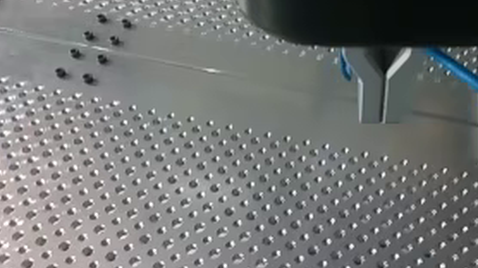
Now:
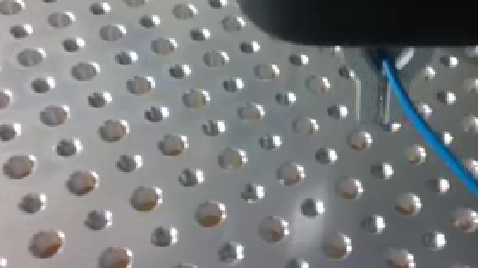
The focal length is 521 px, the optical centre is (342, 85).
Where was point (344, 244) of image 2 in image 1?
out of view
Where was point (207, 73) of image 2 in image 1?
out of view
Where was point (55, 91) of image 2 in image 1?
out of view
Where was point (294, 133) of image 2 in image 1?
out of view
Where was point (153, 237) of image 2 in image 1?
out of view
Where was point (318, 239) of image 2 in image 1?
out of view
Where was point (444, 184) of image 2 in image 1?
out of view
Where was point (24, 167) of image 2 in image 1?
out of view
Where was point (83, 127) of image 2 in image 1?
out of view
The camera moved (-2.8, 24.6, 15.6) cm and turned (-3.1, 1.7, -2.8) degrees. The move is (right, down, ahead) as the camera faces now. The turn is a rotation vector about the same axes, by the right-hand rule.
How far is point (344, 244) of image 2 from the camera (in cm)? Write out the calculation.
Same point in image 1: out of view, so can't triangulate
Depth by eye ≈ 16.2 cm
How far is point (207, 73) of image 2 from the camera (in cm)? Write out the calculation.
Same point in image 1: out of view, so can't triangulate
Depth by eye ≈ 19.5 cm
